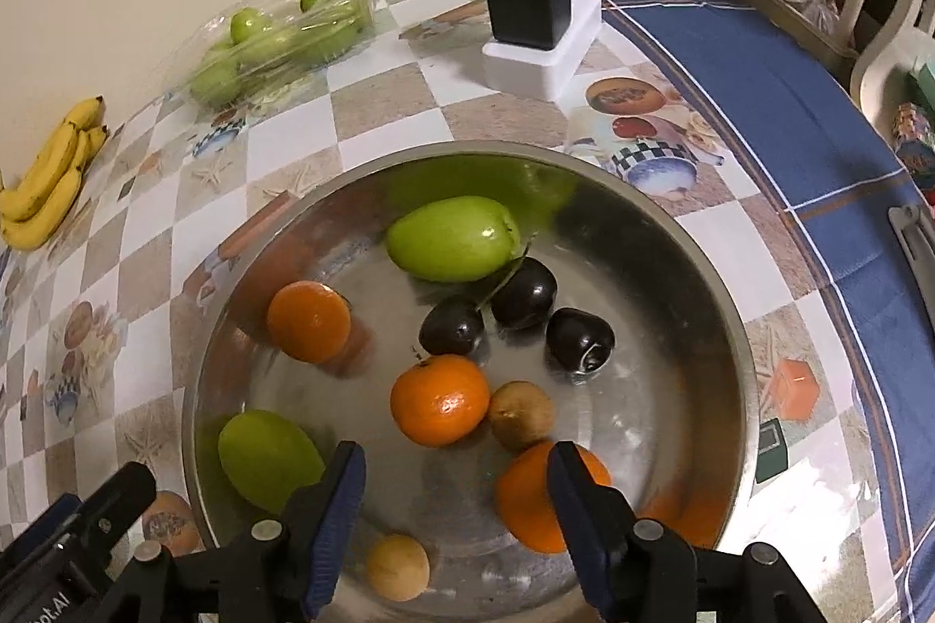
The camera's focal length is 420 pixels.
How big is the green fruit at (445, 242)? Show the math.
Real span ≈ 5.5 cm
Endpoints: (389, 255), (517, 227)
Span in pixels = √((517 - 389)² + (255 - 227)²) = 131 px
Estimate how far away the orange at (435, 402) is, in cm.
14.8
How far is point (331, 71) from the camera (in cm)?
25.7
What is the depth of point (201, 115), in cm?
28.2
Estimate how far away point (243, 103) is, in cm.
26.9
